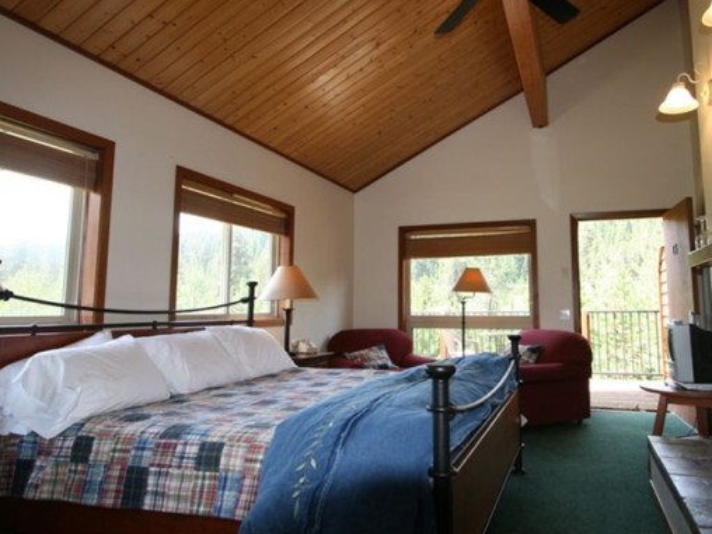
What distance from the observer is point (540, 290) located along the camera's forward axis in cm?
562

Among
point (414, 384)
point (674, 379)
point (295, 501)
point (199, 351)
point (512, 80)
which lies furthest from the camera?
point (512, 80)

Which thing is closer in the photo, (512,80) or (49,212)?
(49,212)

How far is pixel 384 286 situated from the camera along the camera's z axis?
6.35 meters

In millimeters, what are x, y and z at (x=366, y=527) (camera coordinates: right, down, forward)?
(39, 791, 1641)

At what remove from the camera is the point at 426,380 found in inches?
106

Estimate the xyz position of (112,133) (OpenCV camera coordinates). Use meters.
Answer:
(-1.48, -0.82, 3.35)

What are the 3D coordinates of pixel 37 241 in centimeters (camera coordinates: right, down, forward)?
(-176, -15, 311)

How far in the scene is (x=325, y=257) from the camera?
5905mm

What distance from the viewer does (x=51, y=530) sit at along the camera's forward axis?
2316 mm

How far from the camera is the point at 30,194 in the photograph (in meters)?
3.08

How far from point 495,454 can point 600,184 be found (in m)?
3.95

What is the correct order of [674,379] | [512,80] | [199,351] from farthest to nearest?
[512,80]
[674,379]
[199,351]

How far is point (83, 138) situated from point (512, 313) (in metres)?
4.46

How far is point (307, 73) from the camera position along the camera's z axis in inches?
162

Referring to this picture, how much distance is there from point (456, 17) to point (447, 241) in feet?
10.7

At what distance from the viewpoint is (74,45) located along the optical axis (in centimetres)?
309

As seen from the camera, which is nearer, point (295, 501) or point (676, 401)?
point (295, 501)

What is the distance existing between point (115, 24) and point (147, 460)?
240 cm

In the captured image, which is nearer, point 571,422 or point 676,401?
point 676,401

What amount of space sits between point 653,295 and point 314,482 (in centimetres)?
707

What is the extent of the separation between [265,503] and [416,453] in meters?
0.52

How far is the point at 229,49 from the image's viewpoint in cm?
358
